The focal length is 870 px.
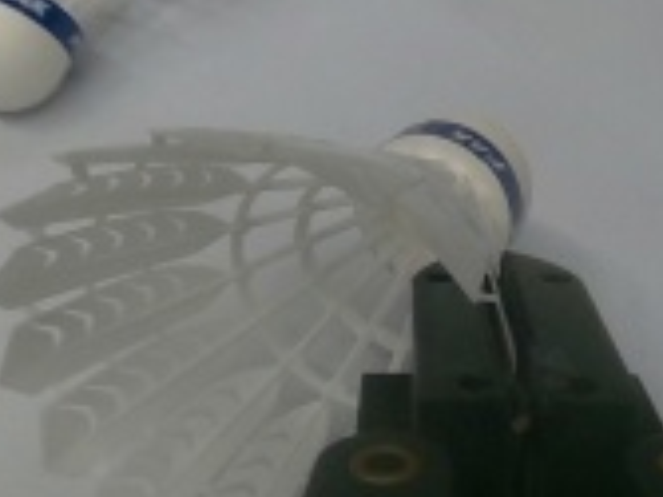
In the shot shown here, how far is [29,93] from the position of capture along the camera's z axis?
0.609 ft

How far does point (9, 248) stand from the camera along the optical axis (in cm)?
17.6

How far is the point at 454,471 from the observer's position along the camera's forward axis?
0.077 meters

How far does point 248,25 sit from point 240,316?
0.092m

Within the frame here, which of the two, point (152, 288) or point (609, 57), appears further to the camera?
point (609, 57)

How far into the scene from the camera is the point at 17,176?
186 millimetres

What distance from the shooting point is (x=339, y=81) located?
0.650ft

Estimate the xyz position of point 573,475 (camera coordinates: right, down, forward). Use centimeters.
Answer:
(2.2, 2.0, 7.4)

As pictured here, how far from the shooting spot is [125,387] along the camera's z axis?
0.137 m

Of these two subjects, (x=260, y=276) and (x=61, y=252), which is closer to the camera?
(x=61, y=252)

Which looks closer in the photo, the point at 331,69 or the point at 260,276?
the point at 260,276

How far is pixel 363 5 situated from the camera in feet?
0.696

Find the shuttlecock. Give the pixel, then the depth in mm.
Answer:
(260, 300), 145 mm

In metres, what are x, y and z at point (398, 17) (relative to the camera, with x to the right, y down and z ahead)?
(0.017, -0.055, 0.209)

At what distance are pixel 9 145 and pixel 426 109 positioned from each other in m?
0.090

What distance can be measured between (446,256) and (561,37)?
113mm

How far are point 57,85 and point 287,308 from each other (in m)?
0.083

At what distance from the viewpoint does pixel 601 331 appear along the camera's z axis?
0.089 meters
